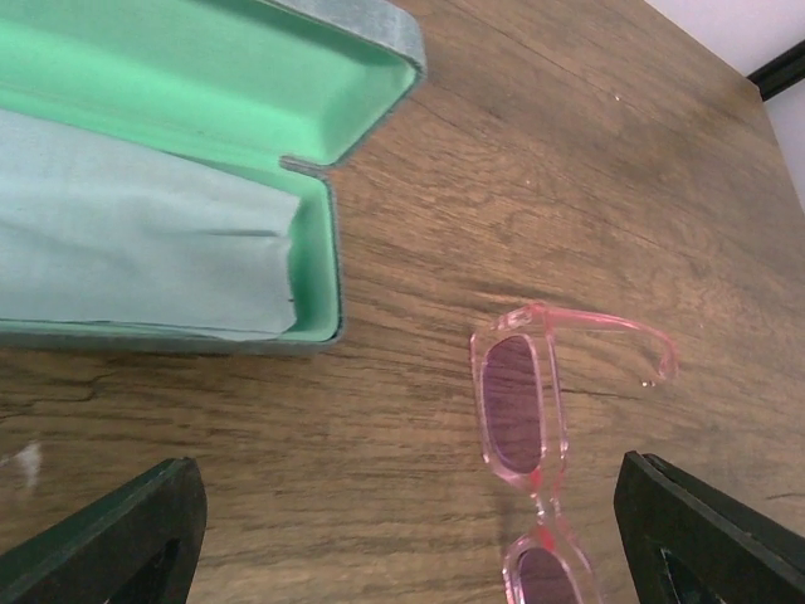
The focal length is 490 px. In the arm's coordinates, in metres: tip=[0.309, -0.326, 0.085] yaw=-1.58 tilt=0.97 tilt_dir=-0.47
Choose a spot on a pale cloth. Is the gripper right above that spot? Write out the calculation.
Pale cloth: pixel (126, 239)
Spot straight below the gripper: (279, 497)
Offset right in the picture ≈ -0.057 m
Offset up in the picture ≈ 0.073 m
Picture right, in the arm's axes = (cos(yaw), sin(yaw)) = (cos(-1.58), sin(-1.58)) = (-0.009, -1.000)
Picture up, in the arm's axes = (-sin(yaw), cos(yaw)) = (1.000, -0.009)
Move = offset right * picture right + offset up * picture up = -0.057 * (-0.009, -1.000) + 0.073 * (1.000, -0.009) = (0.074, 0.056) m
Target = tip + move = (0.309, -0.326) + (0.074, 0.056) = (0.383, -0.270) m
Length of the move = sqrt(0.074^2 + 0.056^2) = 0.093 m
Lined up (within 0.02 m)? 0.093 >= 0.02, so no
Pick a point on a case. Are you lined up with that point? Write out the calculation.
Case: pixel (227, 76)
Spot straight below the gripper: (279, 497)
Offset right in the picture ≈ -0.041 m
Offset up in the picture ≈ 0.120 m
Picture right, in the arm's axes = (cos(yaw), sin(yaw)) = (cos(-1.58), sin(-1.58)) = (-0.009, -1.000)
Picture up, in the arm's axes = (-sin(yaw), cos(yaw)) = (1.000, -0.009)
Move = offset right * picture right + offset up * picture up = -0.041 * (-0.009, -1.000) + 0.120 * (1.000, -0.009) = (0.120, 0.040) m
Target = tip + move = (0.309, -0.326) + (0.120, 0.040) = (0.429, -0.286) m
Length of the move = sqrt(0.120^2 + 0.040^2) = 0.126 m
Lined up (within 0.02 m)? 0.126 >= 0.02, so no
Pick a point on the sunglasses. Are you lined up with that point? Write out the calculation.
Sunglasses: pixel (518, 403)
Spot straight below the gripper: (279, 497)
Offset right in the picture ≈ 0.105 m
Offset up in the picture ≈ 0.040 m
Picture right, in the arm's axes = (cos(yaw), sin(yaw)) = (cos(-1.58), sin(-1.58)) = (-0.009, -1.000)
Picture up, in the arm's axes = (-sin(yaw), cos(yaw)) = (1.000, -0.009)
Move = offset right * picture right + offset up * picture up = 0.105 * (-0.009, -1.000) + 0.040 * (1.000, -0.009) = (0.039, -0.105) m
Target = tip + move = (0.309, -0.326) + (0.039, -0.105) = (0.348, -0.431) m
Length of the move = sqrt(0.039^2 + (-0.105)^2) = 0.112 m
Lined up (within 0.02 m)? 0.112 >= 0.02, so no
